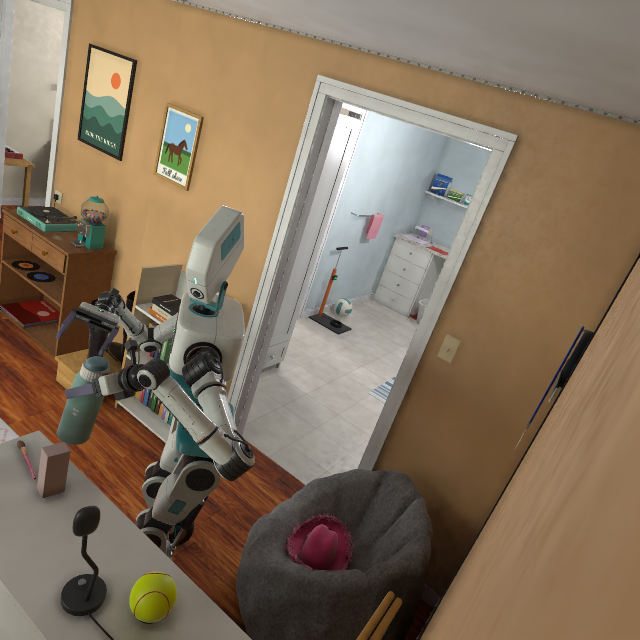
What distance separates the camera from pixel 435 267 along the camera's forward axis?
6.304 metres

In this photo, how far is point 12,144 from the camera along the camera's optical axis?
5405mm

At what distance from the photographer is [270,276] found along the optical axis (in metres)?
2.691

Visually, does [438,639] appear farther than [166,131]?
No

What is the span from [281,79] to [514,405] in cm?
186.3

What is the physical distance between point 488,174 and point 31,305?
336.1 cm

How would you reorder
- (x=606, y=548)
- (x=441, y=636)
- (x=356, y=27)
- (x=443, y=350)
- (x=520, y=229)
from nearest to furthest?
(x=606, y=548), (x=441, y=636), (x=356, y=27), (x=520, y=229), (x=443, y=350)

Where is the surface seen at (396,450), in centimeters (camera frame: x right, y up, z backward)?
(37.1, -63.4, -245.8)

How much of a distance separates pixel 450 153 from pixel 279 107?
4.287 metres

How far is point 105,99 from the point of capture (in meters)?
3.176

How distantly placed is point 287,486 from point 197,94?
2.262m

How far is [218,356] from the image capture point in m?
1.540

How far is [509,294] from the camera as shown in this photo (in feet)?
6.734

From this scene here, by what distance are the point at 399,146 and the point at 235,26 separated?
9.975 ft

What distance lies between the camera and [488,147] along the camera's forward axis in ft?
6.577

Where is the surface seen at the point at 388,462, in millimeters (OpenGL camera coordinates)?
(337, -702, -2494)

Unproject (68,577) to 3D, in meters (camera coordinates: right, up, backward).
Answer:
(-0.555, -0.568, -1.116)

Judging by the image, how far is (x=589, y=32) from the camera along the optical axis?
993 mm

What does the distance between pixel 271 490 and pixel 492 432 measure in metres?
1.320

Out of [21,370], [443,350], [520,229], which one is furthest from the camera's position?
[21,370]

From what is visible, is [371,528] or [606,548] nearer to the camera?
[606,548]

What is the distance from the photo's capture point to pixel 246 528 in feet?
8.436

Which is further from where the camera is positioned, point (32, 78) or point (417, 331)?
point (32, 78)
